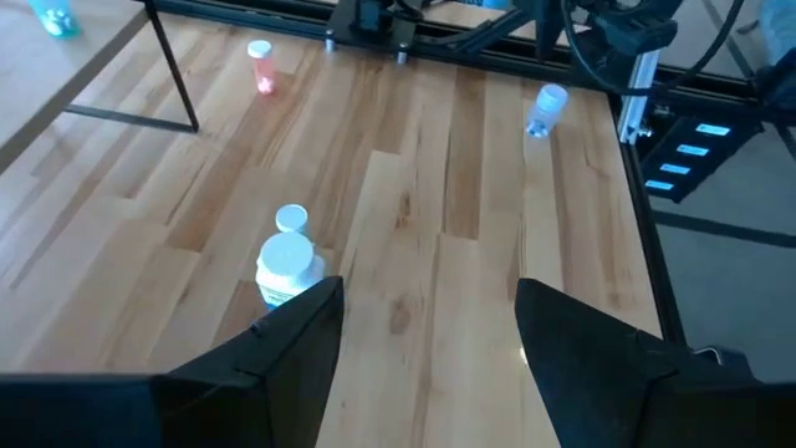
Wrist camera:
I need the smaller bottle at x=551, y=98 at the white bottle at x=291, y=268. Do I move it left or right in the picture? Left.
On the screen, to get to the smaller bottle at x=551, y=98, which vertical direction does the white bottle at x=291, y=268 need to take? Up.
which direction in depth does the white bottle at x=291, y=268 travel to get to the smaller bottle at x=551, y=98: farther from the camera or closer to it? Farther.
